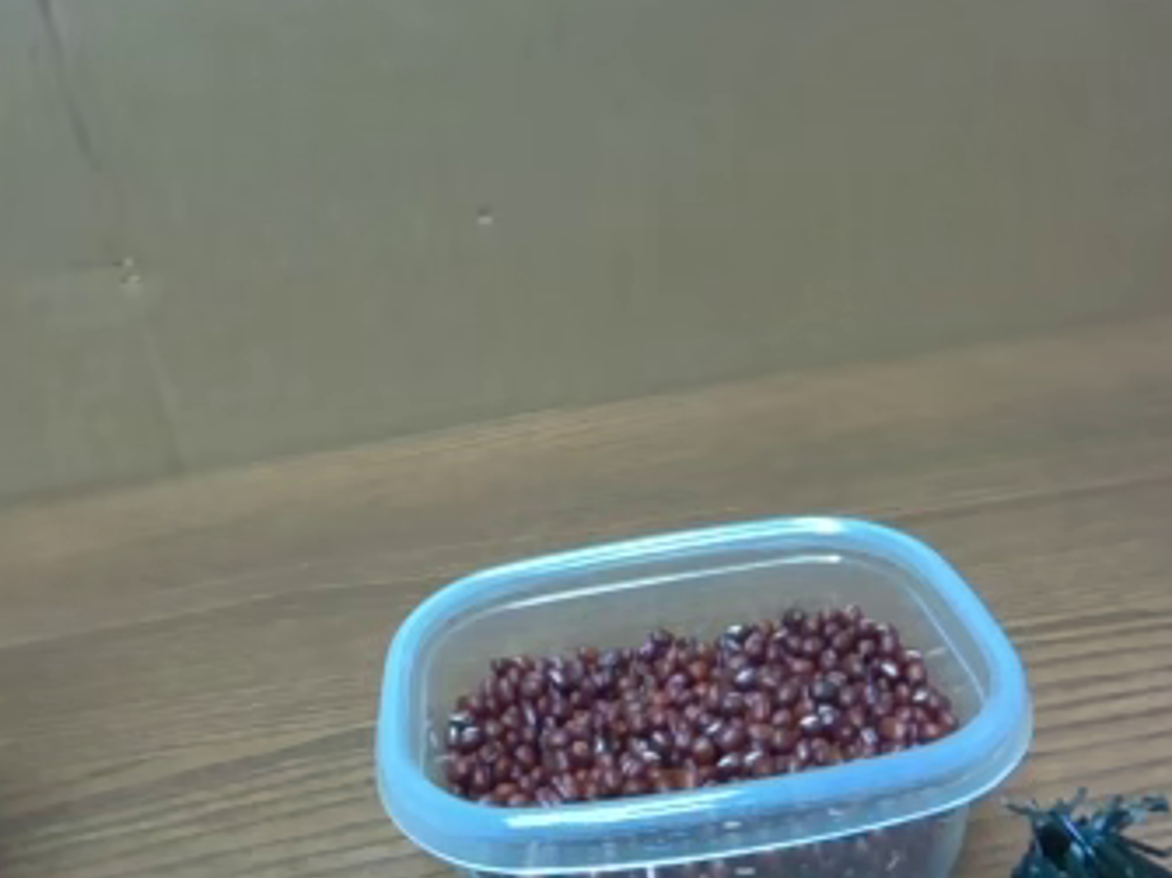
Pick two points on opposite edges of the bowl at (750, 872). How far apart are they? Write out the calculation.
True span ≈ 15.3 cm
Edge pixels: (384, 797), (1032, 705)
Span in pixels = √((1032 - 384)² + (797 - 705)²) = 654 px
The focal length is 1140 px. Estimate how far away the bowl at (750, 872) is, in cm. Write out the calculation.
Distance from the camera = focal length × true span / span in pixels = 1140 × 15.3 / 654 = 26.7 cm
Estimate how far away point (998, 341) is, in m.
0.624
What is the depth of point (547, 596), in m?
0.352
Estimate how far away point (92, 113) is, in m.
0.576
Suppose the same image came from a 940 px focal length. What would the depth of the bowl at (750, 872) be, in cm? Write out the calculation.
Distance from the camera = focal length × true span / span in pixels = 940 × 15.3 / 654 = 22.0 cm
